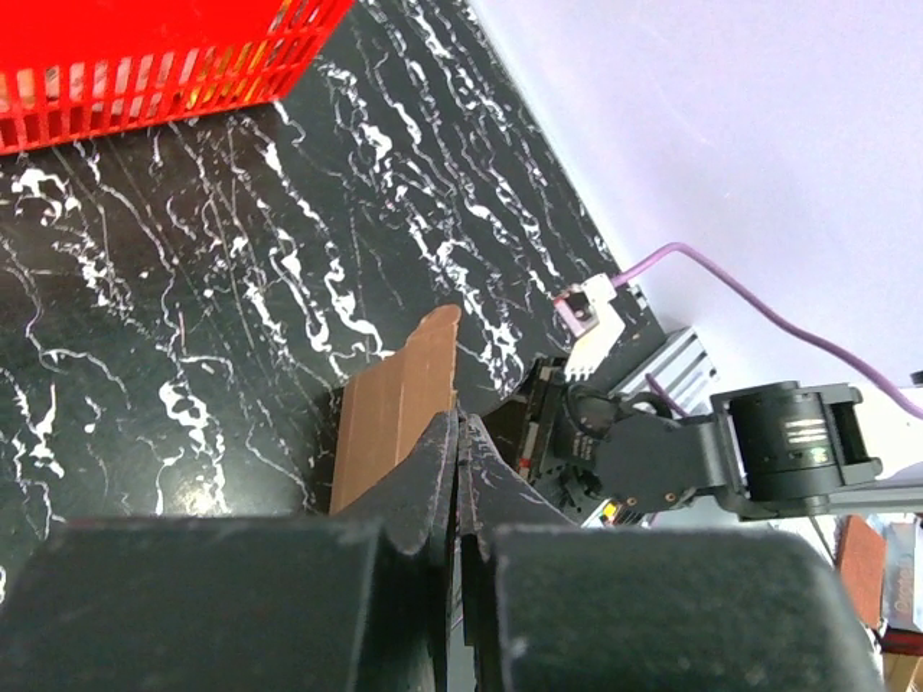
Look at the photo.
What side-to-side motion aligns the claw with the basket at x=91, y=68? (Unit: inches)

left: 9.7

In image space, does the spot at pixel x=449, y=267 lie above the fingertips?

yes

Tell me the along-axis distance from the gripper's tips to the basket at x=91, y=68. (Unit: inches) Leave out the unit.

11.7

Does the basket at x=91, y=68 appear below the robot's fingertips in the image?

no

